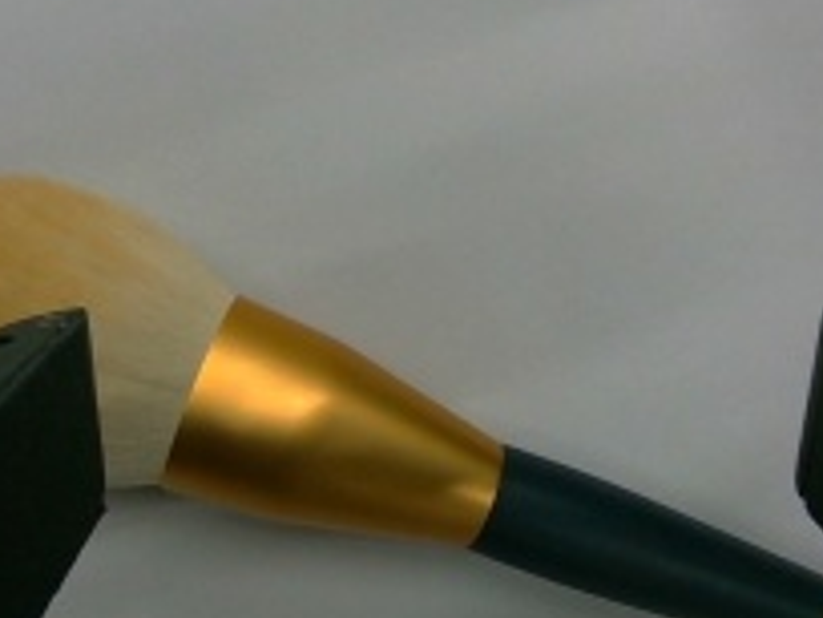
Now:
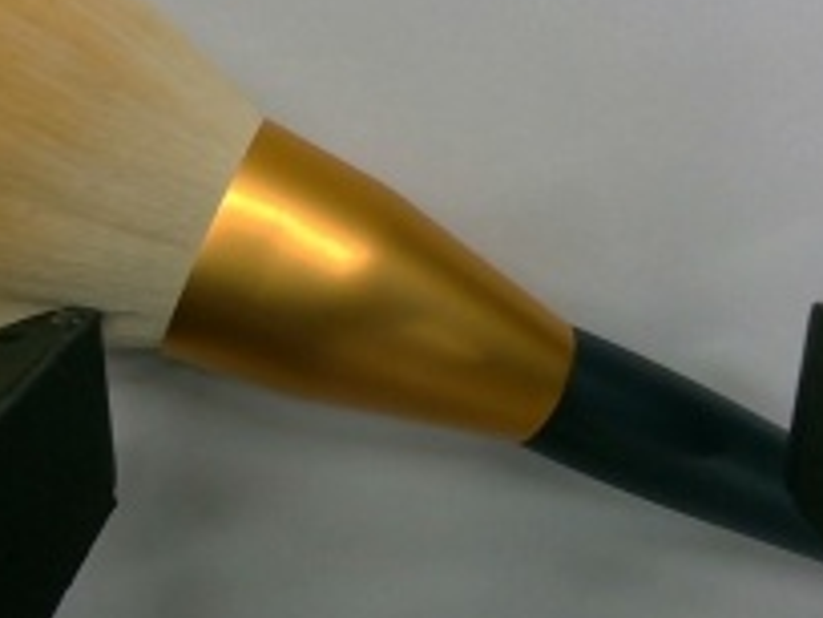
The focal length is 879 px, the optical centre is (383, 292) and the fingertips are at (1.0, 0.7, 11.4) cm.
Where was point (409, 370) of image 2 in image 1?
[365, 489]
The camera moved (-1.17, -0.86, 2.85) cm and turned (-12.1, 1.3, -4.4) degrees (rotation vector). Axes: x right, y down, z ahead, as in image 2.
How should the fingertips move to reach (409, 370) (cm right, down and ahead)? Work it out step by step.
Same point in image 1: (365, 489)
Lens distortion: small
Corrected for the turn = (365, 489) rotated by (12.1, -1.3, 4.4) degrees = (338, 298)
Parallax in y = 298 - 370 = -72 px
Pixels from centre = 298 - 292 = 6 px
Depth = (focal length * move down - pixels from centre * move ahead) / parallax = (879 * (-0.86) - 6 * 2.85) / (-72) = (-755.94 - 17.1) / (-72) = -773.04 / (-72) = 10.7 cm
Right of the camera = (x - centre x) * depth / focal length = (409 - 383) * 10.7 / 879 = 0.3 cm
Down from the camera = (y - centre y) * depth / focal length = (370 - 292) * 10.7 / 879 = 0.9 cm
From the fingertips = (right, down, depth) - fingertips = (0.3, 0.9, 10.7) - (1.0, 0.7, 11.4) = (-0.7, 0.2, -0.7) cm
Would closing now pinch that exact spot? yes
